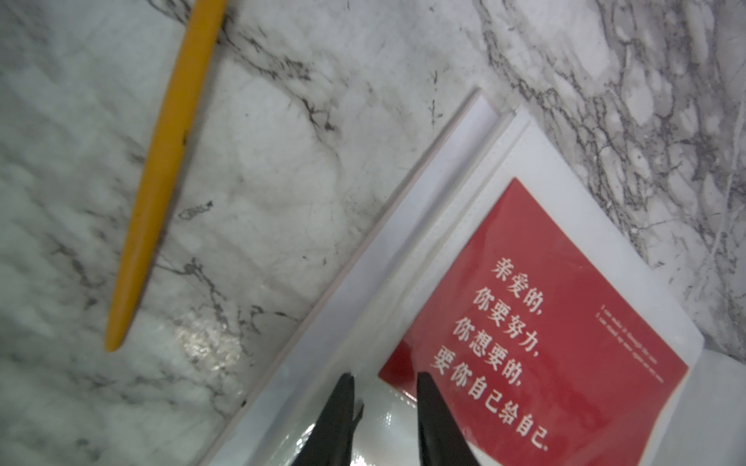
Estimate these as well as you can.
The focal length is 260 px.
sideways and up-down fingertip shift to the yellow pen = left: 6.4 centimetres / up: 7.2 centimetres
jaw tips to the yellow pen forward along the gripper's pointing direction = 1.5 centimetres
